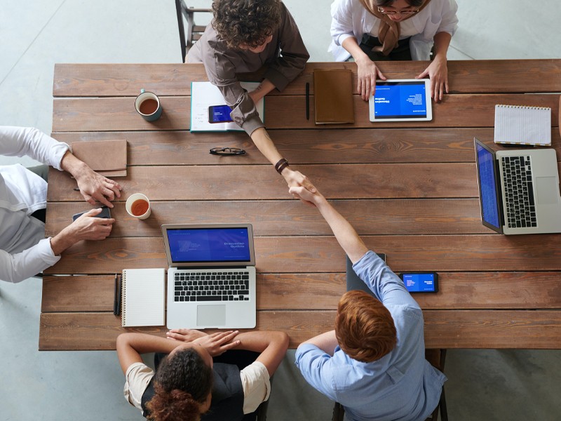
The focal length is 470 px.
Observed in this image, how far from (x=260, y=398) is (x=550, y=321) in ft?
3.80

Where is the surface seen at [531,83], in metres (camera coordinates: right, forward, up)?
(1.10, 2.05, 0.56)

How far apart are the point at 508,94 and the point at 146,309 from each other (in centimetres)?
178

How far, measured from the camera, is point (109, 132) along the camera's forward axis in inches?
79.8

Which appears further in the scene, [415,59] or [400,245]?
[415,59]

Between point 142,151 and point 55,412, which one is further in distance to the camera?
point 55,412

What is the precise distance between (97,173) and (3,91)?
156cm

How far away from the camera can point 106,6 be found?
3.13m

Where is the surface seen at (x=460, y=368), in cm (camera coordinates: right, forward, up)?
(97, 252, -85)

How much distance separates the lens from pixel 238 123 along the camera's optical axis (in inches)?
76.2

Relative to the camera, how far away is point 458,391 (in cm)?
248

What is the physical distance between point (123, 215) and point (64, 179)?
0.31 metres

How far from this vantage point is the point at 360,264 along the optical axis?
5.65 feet

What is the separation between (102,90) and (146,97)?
0.71ft

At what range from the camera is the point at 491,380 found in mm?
2502

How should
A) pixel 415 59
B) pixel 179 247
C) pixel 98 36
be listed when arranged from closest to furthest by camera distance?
pixel 179 247, pixel 415 59, pixel 98 36

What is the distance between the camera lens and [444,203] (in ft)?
6.33

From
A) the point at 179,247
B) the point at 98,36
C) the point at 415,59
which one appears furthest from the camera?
the point at 98,36

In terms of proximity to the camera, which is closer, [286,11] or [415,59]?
[286,11]

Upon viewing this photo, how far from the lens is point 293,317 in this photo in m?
1.83

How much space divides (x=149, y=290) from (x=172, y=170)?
507mm

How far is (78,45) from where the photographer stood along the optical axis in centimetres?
307

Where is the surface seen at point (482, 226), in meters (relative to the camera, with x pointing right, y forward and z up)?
(0.83, 1.91, -0.06)
